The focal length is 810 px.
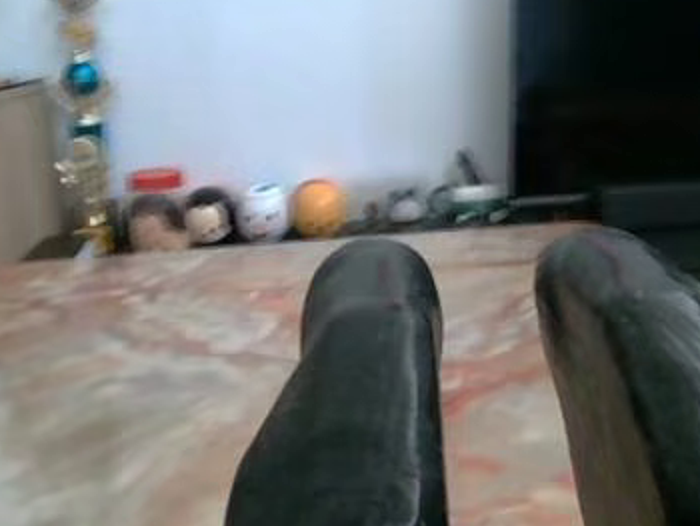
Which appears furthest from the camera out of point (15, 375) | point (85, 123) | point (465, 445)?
point (85, 123)

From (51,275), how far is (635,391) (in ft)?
2.860

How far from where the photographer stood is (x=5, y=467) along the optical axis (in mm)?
478

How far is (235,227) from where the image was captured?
5.123 ft

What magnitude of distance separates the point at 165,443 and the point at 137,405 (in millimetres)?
64

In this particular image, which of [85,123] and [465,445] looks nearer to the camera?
[465,445]

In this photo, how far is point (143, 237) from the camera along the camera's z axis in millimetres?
1451

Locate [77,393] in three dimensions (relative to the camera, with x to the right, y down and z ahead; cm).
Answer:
(-19.6, 9.3, 57.2)

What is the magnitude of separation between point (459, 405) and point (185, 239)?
1.034 m

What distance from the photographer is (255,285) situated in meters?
0.791

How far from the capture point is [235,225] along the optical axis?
1562mm

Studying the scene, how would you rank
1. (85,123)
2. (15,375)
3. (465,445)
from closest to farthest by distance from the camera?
(465,445) < (15,375) < (85,123)

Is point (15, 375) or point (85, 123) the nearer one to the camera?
point (15, 375)

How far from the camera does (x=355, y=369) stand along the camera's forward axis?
6.9cm

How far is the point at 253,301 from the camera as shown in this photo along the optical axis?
0.745 metres

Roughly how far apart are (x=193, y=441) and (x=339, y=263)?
0.423 metres

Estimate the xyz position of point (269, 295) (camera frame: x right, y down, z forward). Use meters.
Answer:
(-0.078, 0.030, 0.761)

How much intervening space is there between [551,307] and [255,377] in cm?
50.1

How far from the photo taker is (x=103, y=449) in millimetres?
491

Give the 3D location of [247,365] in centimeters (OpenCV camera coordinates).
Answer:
(-7.8, 7.7, 60.3)

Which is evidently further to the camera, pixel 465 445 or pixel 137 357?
pixel 137 357

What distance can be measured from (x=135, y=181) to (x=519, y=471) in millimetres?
1113

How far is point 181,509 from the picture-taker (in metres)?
0.425
